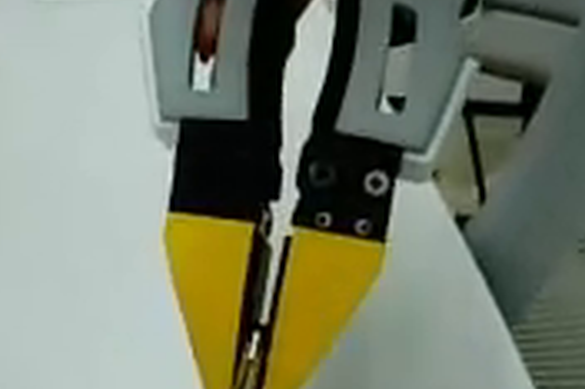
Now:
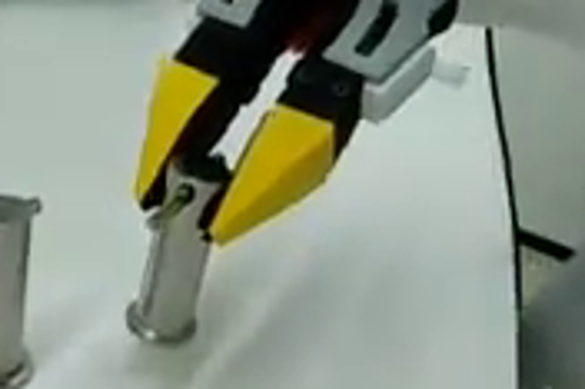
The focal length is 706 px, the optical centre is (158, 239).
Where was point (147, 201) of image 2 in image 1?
moved
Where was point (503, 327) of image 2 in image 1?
[467, 272]
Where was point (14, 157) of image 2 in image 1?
out of view
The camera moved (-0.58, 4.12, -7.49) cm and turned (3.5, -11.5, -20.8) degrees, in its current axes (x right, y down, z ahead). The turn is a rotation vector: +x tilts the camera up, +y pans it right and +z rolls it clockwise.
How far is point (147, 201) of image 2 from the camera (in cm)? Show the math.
In image 1: it moved, so can't triangulate
Estimated depth ~ 22.4 cm
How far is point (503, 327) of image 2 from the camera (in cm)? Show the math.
In image 1: (467, 272)
Lens distortion: too large to triangulate
Estimated depth ~ 32.0 cm
